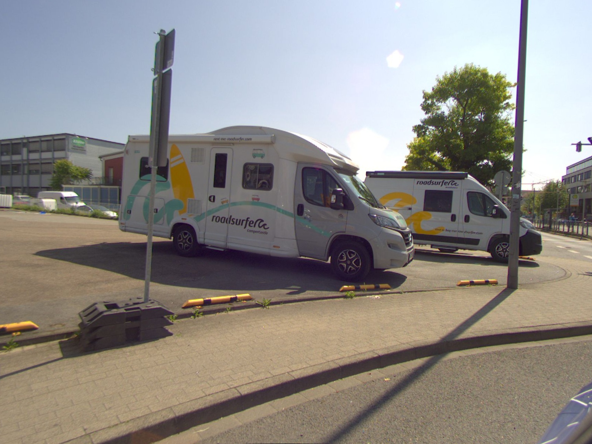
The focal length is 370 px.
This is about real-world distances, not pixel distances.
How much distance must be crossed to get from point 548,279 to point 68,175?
52423 mm

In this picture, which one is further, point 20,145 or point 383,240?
point 20,145

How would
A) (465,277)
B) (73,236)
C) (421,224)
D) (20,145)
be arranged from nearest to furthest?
(465,277)
(73,236)
(421,224)
(20,145)

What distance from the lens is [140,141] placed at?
28.5 ft

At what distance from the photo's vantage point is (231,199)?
7.63 metres

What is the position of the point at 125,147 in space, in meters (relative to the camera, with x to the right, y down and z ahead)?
(-4.18, -1.77, 8.90)

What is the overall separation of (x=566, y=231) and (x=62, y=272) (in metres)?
43.1

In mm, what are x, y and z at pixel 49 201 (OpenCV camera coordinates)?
(-23490, -1865, 34435)

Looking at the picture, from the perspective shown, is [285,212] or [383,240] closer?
[383,240]

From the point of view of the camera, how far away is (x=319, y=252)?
22.8 ft

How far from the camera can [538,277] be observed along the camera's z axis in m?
7.96

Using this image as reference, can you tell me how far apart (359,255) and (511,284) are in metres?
2.96

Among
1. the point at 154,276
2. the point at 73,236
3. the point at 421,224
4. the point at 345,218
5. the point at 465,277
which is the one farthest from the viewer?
the point at 421,224

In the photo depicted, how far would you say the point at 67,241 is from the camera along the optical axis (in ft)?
29.9

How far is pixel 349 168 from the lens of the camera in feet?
25.2

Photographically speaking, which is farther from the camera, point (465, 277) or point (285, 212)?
point (465, 277)

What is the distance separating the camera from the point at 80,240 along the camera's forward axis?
9626 mm

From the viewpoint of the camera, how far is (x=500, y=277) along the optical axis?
770cm

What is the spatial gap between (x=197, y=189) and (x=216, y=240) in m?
1.17

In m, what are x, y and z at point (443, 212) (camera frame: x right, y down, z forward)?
(4.57, -0.27, 11.49)

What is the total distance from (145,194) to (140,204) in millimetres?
292

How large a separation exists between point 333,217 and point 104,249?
17.6 ft

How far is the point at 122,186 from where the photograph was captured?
890cm
